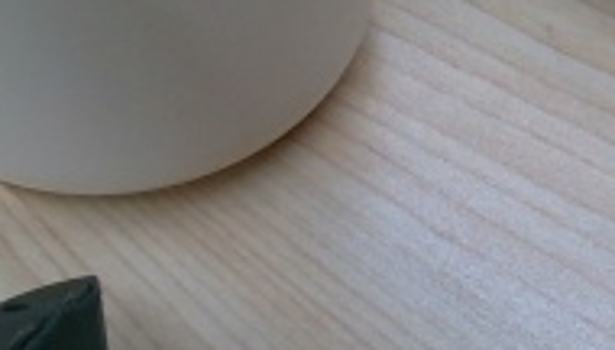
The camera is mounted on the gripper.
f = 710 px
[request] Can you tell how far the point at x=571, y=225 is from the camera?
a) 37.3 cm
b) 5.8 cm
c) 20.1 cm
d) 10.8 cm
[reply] d) 10.8 cm
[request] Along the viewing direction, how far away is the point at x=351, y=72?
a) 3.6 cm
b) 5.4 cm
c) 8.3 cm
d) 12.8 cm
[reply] d) 12.8 cm
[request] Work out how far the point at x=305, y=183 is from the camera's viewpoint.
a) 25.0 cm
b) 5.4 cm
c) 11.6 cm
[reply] c) 11.6 cm
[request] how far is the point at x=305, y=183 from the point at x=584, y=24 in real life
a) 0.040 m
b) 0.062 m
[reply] b) 0.062 m
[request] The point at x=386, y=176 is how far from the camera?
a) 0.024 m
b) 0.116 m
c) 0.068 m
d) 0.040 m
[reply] b) 0.116 m
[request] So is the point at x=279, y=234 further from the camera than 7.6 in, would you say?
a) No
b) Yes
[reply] a) No
